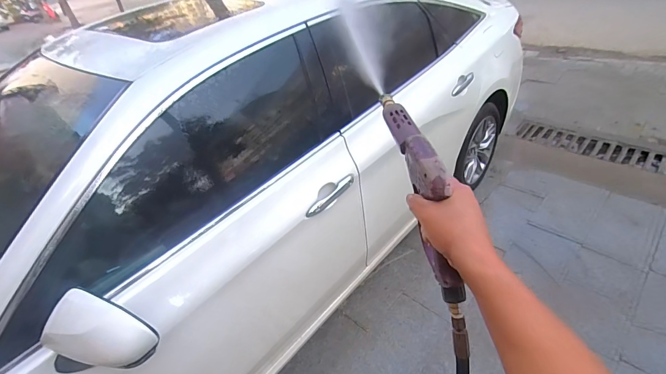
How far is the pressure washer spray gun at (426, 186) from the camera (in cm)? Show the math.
Edges: (391, 96), (460, 318)
Actual size ≈ 34.1 cm
Apparent size = √((460 − 391)² + (318 − 96)²) = 232 px
Focal length ≈ 340 px
Depth = focal length × actual size / apparent size = 340 × 34.1 / 232 = 50.0 cm
